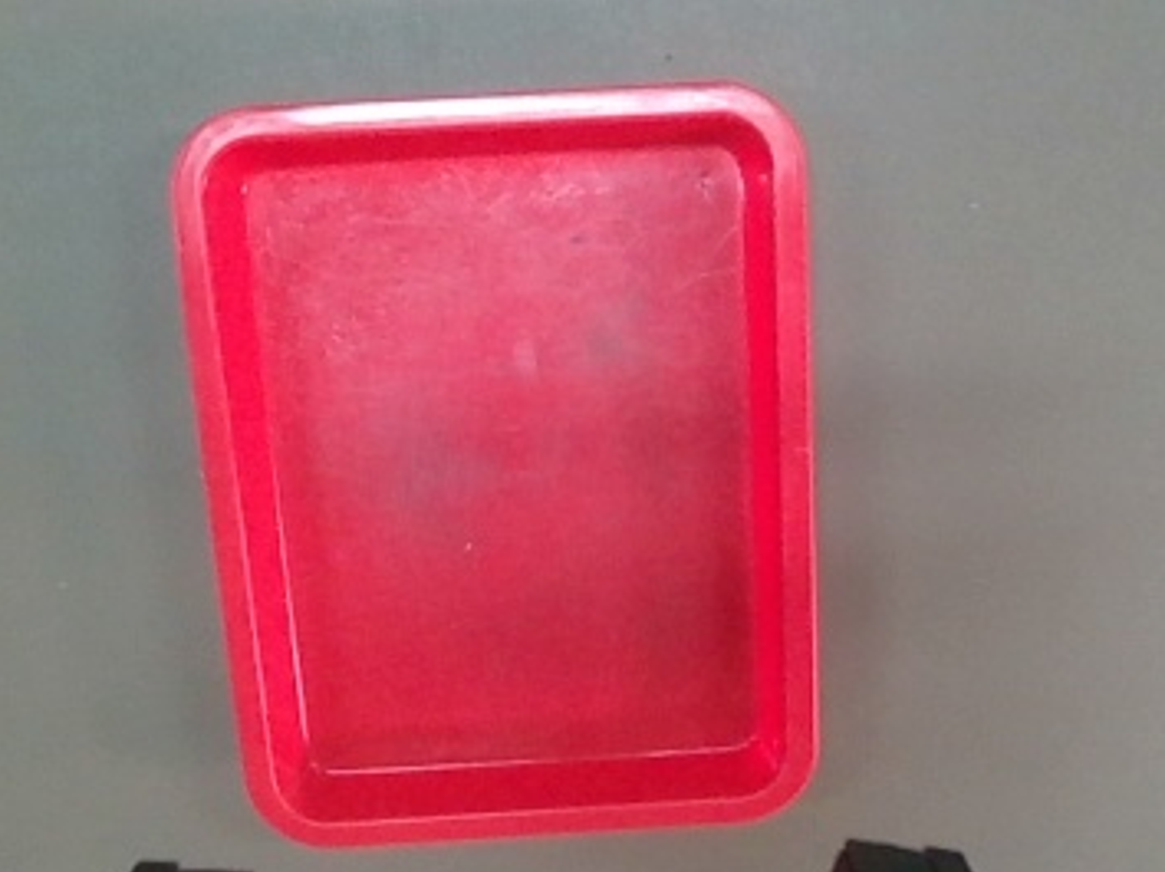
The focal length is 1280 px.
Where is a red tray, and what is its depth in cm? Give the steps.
Pixel: (501, 370)
Edge pixels: (485, 100), (523, 832)
Size in the image = sqrt((523 - 485)^2 + (832 - 100)^2) = 733 px
Physical size ≈ 33.0 cm
Depth = focal length * physical size / size in the image = 1280 * 33.0 / 733 = 57.6 cm
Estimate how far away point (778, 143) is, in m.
0.53
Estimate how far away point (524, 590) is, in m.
0.60
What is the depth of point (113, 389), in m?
0.57
